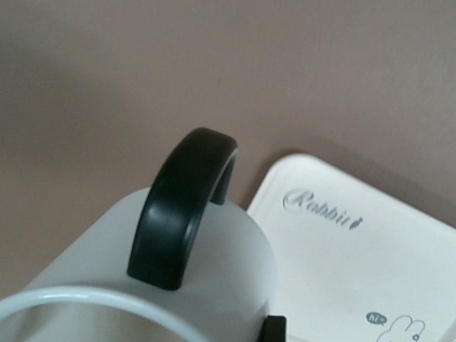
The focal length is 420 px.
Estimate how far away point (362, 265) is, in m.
0.462
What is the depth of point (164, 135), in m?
0.386
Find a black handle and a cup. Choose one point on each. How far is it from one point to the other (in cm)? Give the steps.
Black handle: pixel (185, 208), depth ≈ 10.9 cm
Cup: pixel (149, 289), depth ≈ 11.1 cm
Difference across the image ≈ 2.4 cm
Depth difference = 11.1 - 10.9 = 0.2 cm
Distance = √(difference across the image² + depth difference²) = √(2.4² + 0.2²) = 2.4 cm
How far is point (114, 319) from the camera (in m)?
0.190
